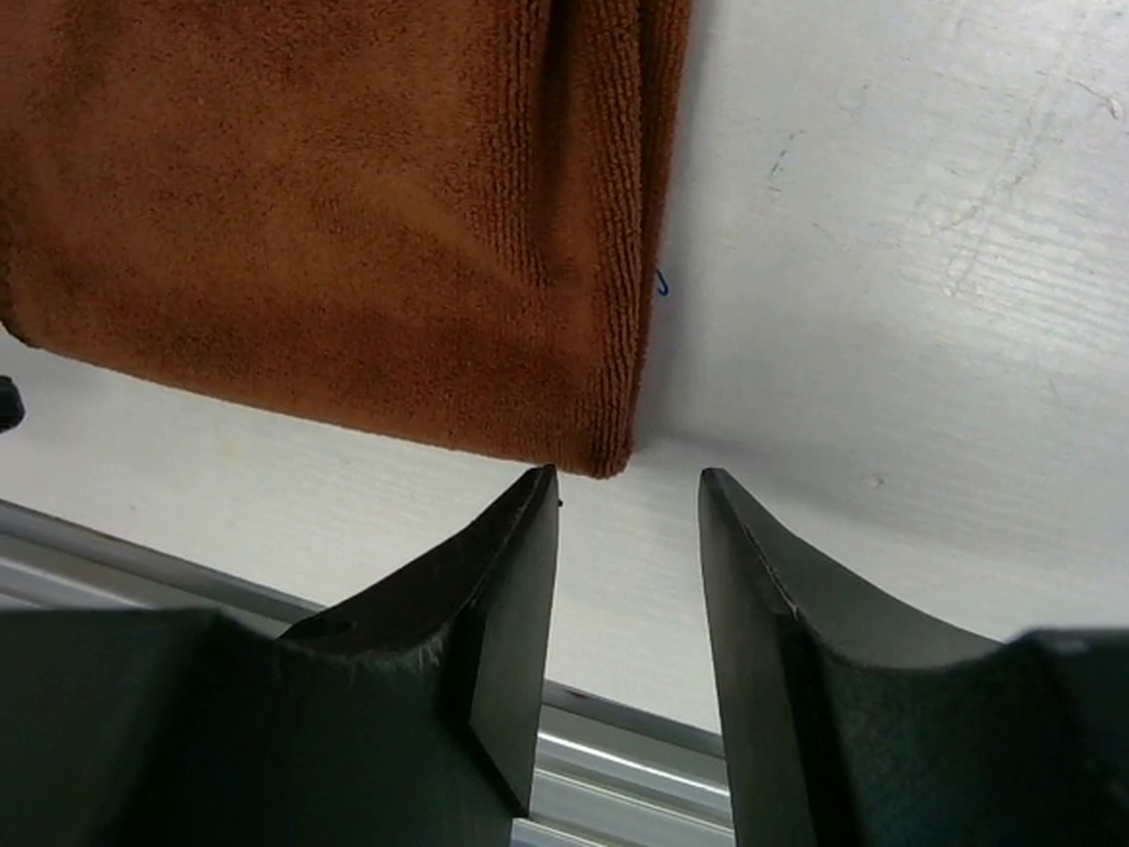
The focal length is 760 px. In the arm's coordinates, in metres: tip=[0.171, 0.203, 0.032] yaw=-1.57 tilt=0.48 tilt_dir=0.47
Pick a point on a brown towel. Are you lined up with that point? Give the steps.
Brown towel: pixel (333, 171)
Spot straight below the gripper: (654, 427)
Gap right in the picture ≈ -0.060 m
Gap up in the picture ≈ 0.057 m
Picture right, in the arm's axes = (cos(yaw), sin(yaw)) = (cos(-1.57), sin(-1.57)) = (0.001, -1.000)
Picture up, in the arm's axes = (-sin(yaw), cos(yaw)) = (1.000, 0.001)
Move = gap right * picture right + gap up * picture up = -0.060 * (0.001, -1.000) + 0.057 * (1.000, 0.001) = (0.057, 0.060) m
New position = tip + move = (0.171, 0.203) + (0.057, 0.060) = (0.228, 0.263) m
Length of the move = sqrt(0.057^2 + 0.060^2) = 0.083 m
Lined up (within 0.02 m)? 0.083 >= 0.02, so no
